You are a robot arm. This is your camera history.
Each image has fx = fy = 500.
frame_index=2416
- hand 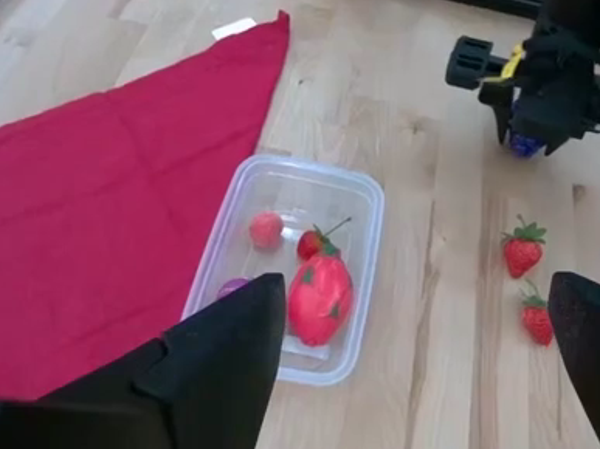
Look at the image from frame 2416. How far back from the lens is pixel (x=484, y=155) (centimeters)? 49.1 cm
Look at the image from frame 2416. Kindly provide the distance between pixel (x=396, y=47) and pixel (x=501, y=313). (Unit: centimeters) 32.7 cm
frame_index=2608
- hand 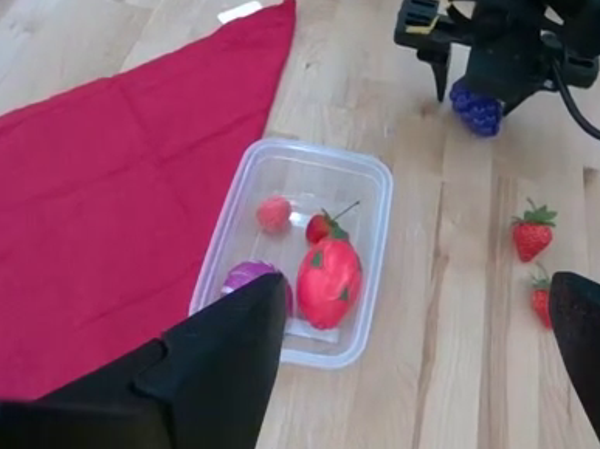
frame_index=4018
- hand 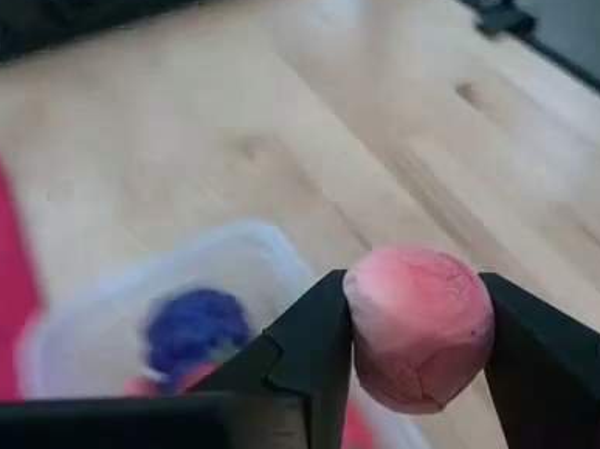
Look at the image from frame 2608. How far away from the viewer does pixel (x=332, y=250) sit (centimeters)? 37.2 cm
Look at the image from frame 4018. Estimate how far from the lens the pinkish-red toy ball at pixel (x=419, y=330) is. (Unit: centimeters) 8.4 cm
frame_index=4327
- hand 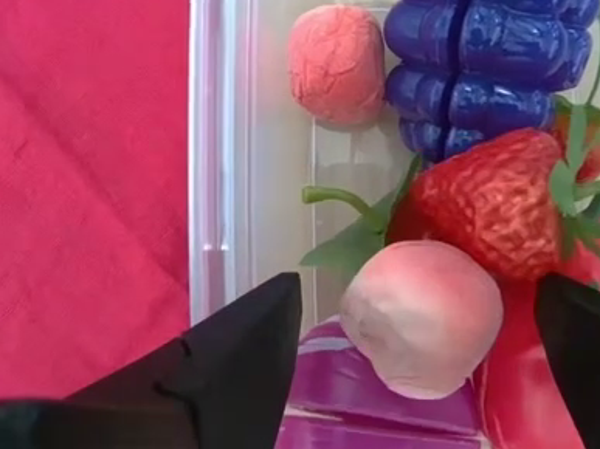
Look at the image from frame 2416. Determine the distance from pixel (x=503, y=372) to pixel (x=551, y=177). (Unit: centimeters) 21.4 cm
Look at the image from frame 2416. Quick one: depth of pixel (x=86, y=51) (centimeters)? 54.2 cm
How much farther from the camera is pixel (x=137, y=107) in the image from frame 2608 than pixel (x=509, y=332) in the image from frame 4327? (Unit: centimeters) 39.4 cm
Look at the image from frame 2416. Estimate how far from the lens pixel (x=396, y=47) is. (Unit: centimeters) 56.4 cm
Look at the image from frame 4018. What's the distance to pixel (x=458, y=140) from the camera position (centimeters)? 35.1 cm
